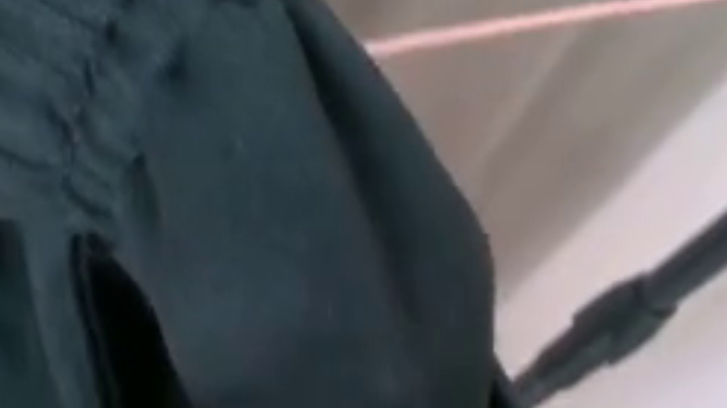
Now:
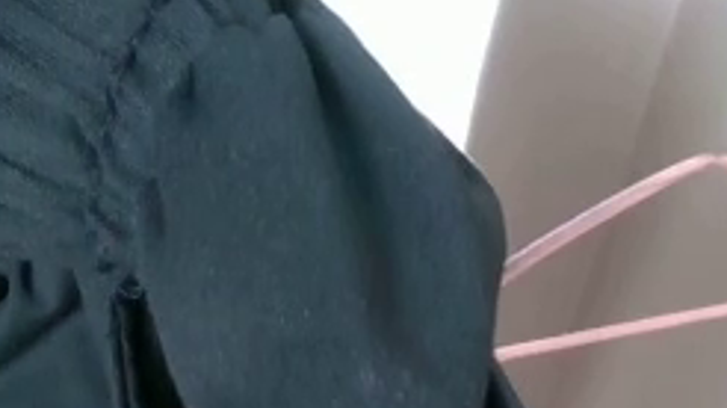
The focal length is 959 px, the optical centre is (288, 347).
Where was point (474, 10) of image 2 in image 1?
out of view
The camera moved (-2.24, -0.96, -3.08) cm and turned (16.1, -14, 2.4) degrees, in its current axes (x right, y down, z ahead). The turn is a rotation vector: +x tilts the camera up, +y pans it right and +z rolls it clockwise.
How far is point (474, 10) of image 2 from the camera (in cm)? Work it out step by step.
Match in image 1: out of view, so can't triangulate
Depth by eye: about 73.0 cm
